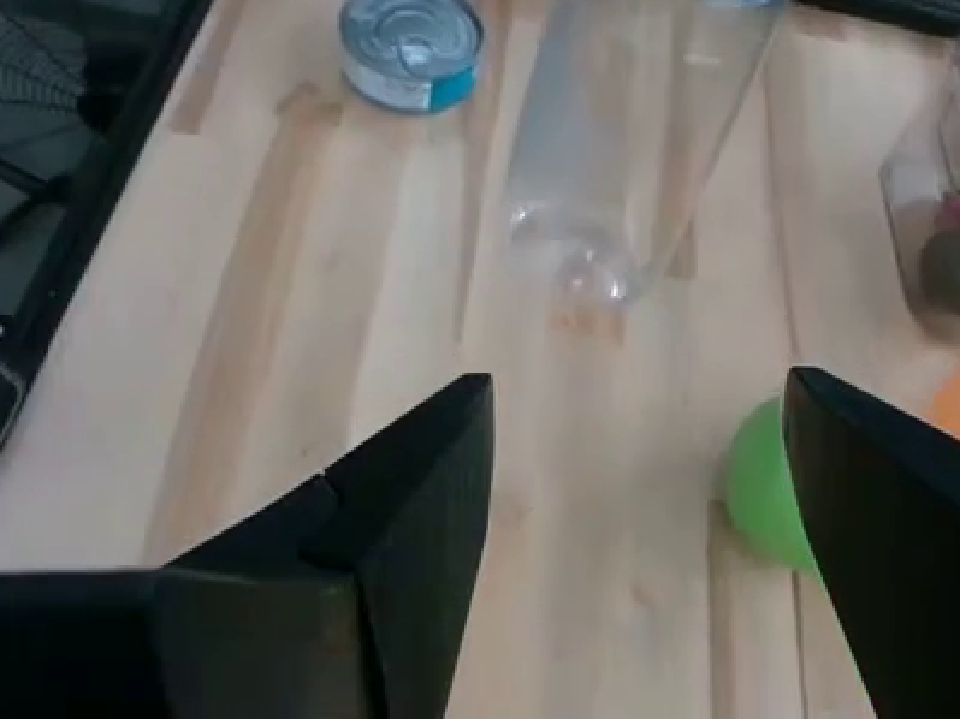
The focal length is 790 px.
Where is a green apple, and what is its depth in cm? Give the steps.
Location: (761, 491)
Edges: (746, 421), (776, 562)
Size in pixels = √((776 − 746)² + (562 − 421)²) = 144 px
True size ≈ 6.4 cm
Depth = focal length × true size / size in pixels = 790 × 6.4 / 144 = 35.1 cm
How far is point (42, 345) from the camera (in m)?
0.356
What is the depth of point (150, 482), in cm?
33.8
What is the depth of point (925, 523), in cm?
7.2
